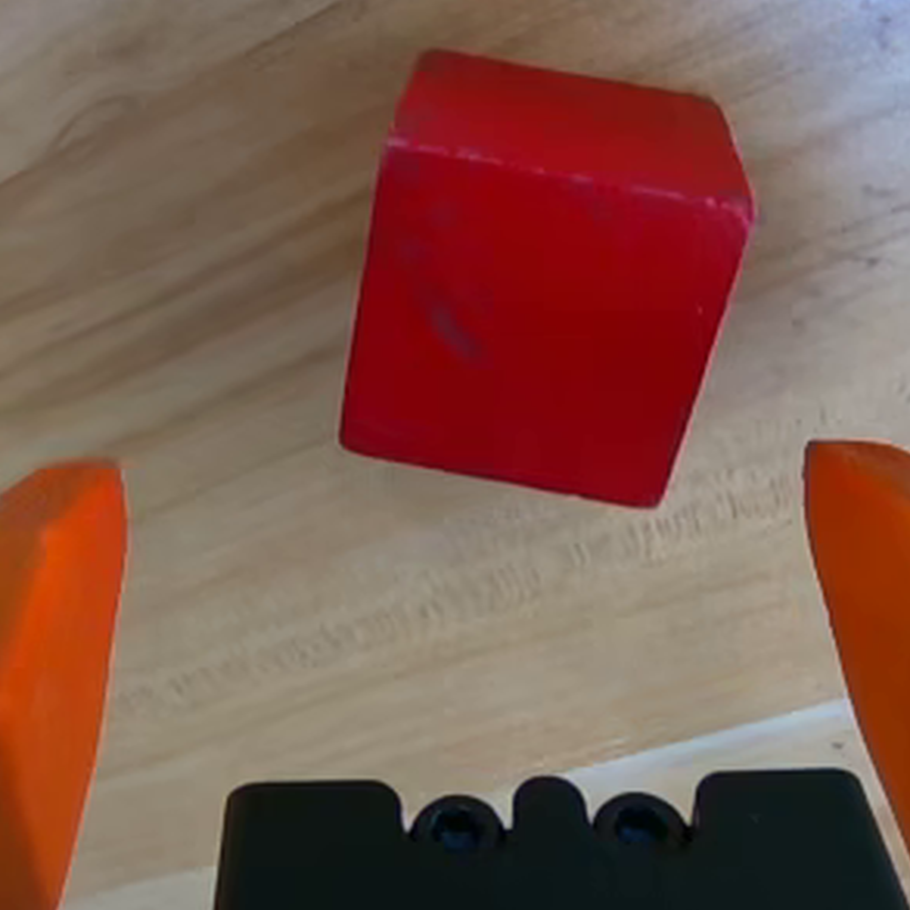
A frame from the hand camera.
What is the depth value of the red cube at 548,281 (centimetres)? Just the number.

13.3

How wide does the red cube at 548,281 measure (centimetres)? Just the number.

3.9

